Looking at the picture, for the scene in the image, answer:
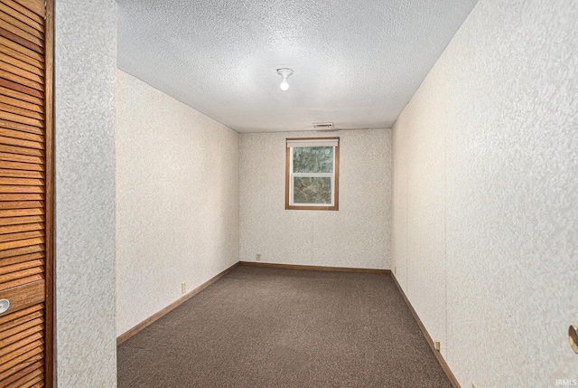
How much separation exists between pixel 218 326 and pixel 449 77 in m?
3.07

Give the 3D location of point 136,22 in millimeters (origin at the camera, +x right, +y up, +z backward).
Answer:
(-964, 1088, -2037)

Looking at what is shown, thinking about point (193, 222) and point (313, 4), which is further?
point (193, 222)

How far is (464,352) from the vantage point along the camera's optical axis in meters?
2.02

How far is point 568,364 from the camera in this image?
3.51 feet

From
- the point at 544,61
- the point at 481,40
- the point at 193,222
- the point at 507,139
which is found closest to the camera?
the point at 544,61

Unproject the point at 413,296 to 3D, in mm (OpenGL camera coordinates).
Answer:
(1393, -1145, -3605)

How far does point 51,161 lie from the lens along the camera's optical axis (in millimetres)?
1469

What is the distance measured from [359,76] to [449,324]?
218 cm

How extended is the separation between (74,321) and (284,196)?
4.44 meters

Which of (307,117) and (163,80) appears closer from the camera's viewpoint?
(163,80)

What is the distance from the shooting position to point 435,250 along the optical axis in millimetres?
2654

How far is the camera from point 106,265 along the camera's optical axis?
177 cm

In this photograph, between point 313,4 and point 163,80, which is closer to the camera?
point 313,4

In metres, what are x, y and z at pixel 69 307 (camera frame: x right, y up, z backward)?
(-1.06, -0.54, -1.54)

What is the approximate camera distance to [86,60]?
1.64 metres

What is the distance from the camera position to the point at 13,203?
4.34 feet

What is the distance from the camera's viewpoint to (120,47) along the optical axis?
7.92ft

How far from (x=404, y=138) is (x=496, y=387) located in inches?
125

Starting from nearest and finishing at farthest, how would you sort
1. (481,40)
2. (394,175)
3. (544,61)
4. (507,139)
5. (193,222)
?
1. (544,61)
2. (507,139)
3. (481,40)
4. (193,222)
5. (394,175)

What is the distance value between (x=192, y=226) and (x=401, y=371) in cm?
292

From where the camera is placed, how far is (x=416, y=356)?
269 centimetres

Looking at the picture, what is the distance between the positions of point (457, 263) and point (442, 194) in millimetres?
601
